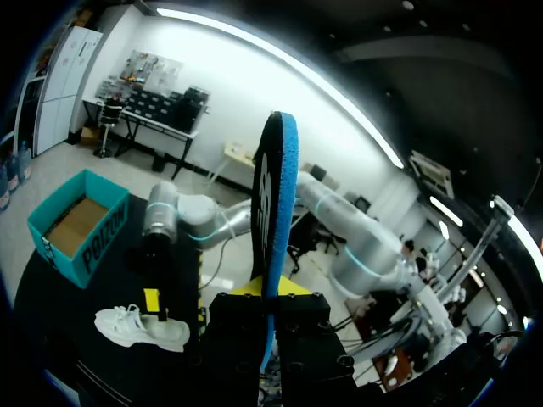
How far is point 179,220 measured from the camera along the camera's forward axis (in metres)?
0.434

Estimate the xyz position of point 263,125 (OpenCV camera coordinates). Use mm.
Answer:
(-150, -1407, 2837)

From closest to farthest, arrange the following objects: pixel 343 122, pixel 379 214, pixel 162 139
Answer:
pixel 162 139 → pixel 343 122 → pixel 379 214

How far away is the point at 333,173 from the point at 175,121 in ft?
10.508

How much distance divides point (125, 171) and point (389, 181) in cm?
585.6

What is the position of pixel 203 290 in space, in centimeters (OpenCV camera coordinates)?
(-59.8, 71.3, 135.8)

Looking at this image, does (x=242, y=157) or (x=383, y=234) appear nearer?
(x=383, y=234)

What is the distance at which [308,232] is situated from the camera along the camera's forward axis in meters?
2.007

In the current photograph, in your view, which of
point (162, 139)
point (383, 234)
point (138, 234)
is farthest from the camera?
point (162, 139)

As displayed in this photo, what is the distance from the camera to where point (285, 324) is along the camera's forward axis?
0.071 m

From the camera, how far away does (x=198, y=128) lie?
2.582 m

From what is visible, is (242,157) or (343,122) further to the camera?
(343,122)

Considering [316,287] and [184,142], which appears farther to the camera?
[184,142]

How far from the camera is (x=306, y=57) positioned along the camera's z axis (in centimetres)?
209.3

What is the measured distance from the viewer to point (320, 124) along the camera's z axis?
10.036ft

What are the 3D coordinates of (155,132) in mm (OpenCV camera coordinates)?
(-2010, -1304, 2416)

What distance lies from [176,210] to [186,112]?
7.593 feet

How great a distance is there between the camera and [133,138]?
2.309m

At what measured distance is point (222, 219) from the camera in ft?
1.667

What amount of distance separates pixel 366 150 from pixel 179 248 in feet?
13.704

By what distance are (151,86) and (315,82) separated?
8.444 ft

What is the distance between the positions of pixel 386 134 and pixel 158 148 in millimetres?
4517

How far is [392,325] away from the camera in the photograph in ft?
1.650
